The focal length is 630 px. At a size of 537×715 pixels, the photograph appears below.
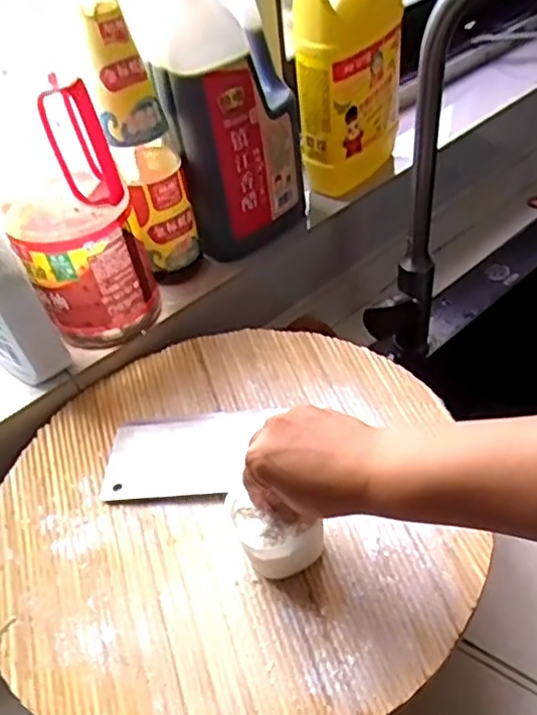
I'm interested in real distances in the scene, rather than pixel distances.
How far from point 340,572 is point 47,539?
10.01 inches

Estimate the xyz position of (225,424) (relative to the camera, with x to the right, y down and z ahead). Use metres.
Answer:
(-0.041, 0.070, 0.622)

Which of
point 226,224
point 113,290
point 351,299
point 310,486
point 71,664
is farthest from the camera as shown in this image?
point 351,299

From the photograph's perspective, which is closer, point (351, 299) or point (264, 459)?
point (264, 459)

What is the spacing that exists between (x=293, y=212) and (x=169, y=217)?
7.56 inches

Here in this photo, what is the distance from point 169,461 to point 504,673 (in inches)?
14.48

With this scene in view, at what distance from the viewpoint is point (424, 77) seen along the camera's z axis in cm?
67.6

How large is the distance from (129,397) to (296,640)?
0.320m

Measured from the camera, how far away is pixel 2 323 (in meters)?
0.606

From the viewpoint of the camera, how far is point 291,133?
76.0 centimetres

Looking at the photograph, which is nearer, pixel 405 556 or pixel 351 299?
pixel 405 556

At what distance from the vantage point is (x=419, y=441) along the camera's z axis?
0.375 m

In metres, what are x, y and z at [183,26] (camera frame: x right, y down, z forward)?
(-0.070, -0.280, 0.637)

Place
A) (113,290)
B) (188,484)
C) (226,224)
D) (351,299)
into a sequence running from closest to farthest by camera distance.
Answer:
1. (188,484)
2. (113,290)
3. (226,224)
4. (351,299)

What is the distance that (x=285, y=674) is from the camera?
16.78 inches

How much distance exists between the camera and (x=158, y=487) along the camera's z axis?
570mm

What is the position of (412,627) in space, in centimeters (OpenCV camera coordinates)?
(10.9, 20.4, 43.9)

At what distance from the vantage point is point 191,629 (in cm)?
46.5

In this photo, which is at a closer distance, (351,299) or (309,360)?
(309,360)

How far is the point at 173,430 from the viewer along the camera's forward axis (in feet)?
2.040

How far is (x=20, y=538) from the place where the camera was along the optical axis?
0.547 meters

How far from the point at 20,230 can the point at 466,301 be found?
0.622m

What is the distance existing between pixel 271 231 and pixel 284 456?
0.481m
